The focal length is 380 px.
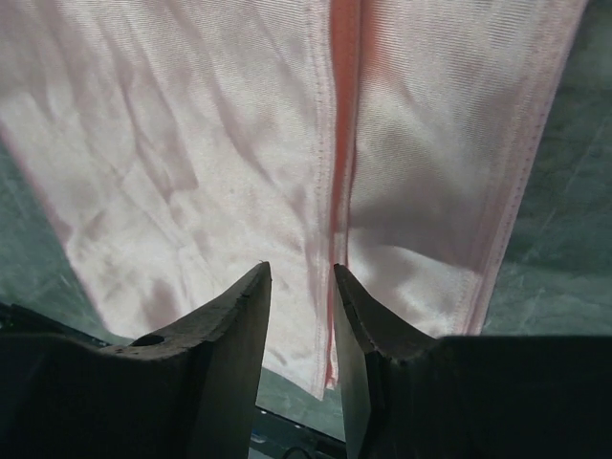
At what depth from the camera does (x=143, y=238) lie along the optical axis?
0.773 ft

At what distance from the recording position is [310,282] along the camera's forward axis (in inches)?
7.66

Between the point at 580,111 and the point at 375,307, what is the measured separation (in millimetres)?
76

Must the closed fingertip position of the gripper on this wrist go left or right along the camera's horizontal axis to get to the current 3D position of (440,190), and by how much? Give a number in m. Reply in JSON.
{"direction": "right", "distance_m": 0.050}

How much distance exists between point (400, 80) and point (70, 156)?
0.643 ft

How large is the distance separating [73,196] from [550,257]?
0.258m

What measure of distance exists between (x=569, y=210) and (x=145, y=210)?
0.208 m

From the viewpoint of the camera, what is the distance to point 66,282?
0.384 metres

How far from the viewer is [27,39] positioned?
17.6 cm

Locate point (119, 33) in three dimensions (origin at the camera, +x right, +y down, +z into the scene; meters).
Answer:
(-0.078, -0.078, 0.149)

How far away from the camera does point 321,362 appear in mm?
230

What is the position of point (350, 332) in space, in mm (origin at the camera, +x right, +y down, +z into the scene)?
(8, 24, 85)

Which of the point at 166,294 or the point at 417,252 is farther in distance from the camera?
the point at 166,294

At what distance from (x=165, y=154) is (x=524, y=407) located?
0.609 ft

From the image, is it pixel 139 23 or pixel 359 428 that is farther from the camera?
pixel 139 23

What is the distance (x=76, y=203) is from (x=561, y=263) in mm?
261

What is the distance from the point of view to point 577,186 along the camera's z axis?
0.112 meters

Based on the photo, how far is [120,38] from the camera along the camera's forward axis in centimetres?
15.0

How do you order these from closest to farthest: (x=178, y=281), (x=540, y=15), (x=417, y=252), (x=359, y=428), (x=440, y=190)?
(x=359, y=428) < (x=540, y=15) < (x=440, y=190) < (x=417, y=252) < (x=178, y=281)

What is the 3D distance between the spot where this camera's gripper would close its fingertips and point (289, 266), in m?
0.046

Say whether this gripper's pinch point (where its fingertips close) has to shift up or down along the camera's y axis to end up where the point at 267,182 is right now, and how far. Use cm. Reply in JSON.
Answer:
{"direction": "up", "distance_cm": 3.8}

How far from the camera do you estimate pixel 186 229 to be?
21.5 cm

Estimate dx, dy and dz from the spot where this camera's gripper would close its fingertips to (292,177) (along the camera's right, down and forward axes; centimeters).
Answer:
(-0.3, -3.9, 0.6)

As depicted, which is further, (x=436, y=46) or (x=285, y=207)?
(x=285, y=207)

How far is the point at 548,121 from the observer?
10.5 centimetres

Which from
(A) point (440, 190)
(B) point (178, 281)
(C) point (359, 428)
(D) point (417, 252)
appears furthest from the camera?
(B) point (178, 281)

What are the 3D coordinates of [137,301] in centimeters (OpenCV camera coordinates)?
(-12.6, 5.3, 26.7)
